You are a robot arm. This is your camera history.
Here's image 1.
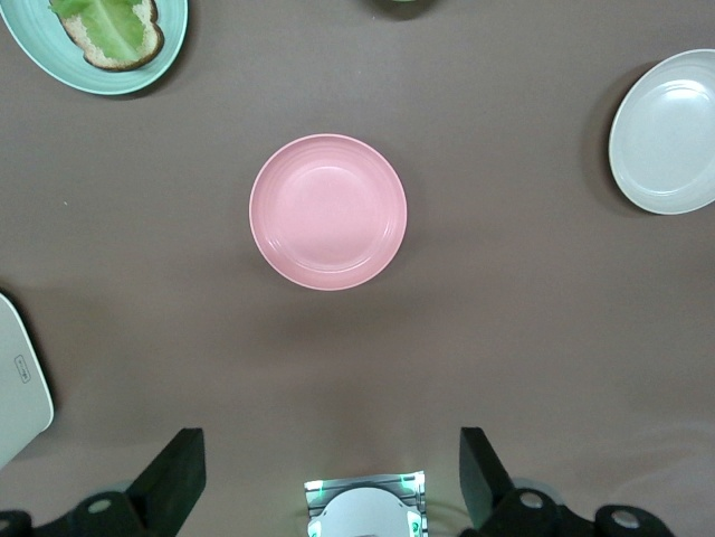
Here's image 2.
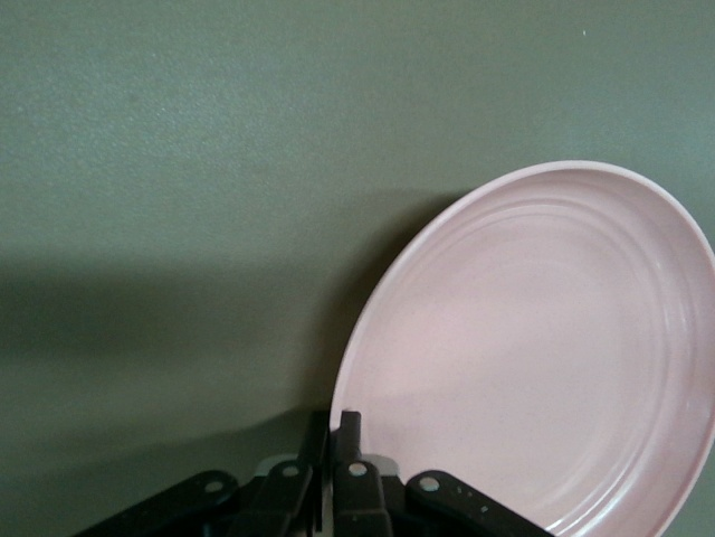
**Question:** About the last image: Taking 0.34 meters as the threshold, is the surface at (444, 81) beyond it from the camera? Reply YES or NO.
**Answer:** NO

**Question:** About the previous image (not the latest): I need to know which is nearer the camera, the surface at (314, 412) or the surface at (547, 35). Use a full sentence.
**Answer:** Of the surface at (547, 35) and the surface at (314, 412), the one nearer the lens is the surface at (547, 35).

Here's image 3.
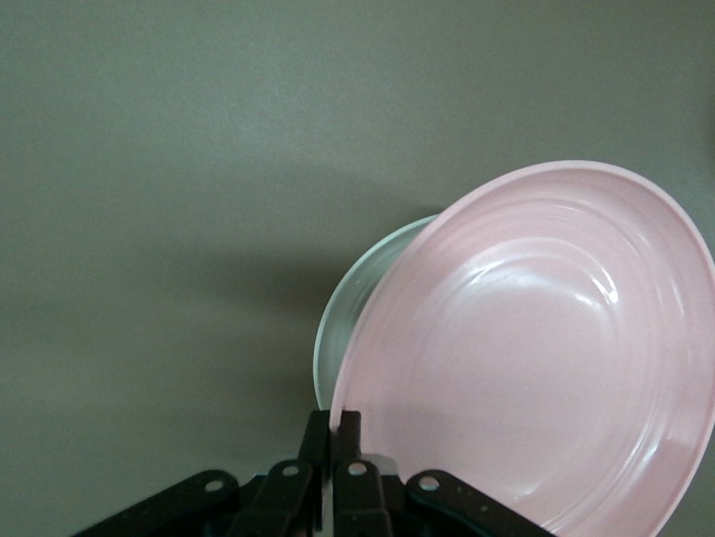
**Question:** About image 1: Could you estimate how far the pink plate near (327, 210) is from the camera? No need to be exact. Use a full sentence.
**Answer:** Looking through the camera, the pink plate near (327, 210) is about 0.57 meters away.

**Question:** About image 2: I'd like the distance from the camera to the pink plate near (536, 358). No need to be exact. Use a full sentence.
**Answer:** The pink plate near (536, 358) sits 0.19 meters from the camera.

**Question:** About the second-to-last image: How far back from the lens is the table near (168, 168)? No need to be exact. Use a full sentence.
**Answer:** The camera's distance to the table near (168, 168) comes out to 0.14 meters.

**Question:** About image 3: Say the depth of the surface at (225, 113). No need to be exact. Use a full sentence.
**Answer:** The range from the camera to the surface at (225, 113) is 0.26 meters.

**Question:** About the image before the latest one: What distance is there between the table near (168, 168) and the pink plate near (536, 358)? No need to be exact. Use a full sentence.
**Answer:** A straight line from the table near (168, 168) to the pink plate near (536, 358) would be 0.17 meters long.

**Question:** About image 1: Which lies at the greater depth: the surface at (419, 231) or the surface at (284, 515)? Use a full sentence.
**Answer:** Between the surface at (419, 231) and the surface at (284, 515), the greater distance from the camera belongs to the surface at (284, 515).

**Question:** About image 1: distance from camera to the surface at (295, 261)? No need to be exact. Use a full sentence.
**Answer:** By my estimate, the surface at (295, 261) is 0.58 meters from the camera.

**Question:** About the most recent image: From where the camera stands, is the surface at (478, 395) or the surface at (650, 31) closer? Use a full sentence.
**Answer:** Of the surface at (478, 395) and the surface at (650, 31), the camera is closer to the surface at (478, 395).

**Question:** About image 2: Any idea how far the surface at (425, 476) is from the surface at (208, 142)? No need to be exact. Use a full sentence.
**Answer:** The real-world distance between the surface at (425, 476) and the surface at (208, 142) is approximately 0.12 meters.

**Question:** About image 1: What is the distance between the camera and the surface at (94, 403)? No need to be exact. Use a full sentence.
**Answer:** The depth at the surface at (94, 403) is 0.63 meters.

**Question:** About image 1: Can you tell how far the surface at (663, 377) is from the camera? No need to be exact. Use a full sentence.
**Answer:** The range from the camera to the surface at (663, 377) is 0.66 meters.

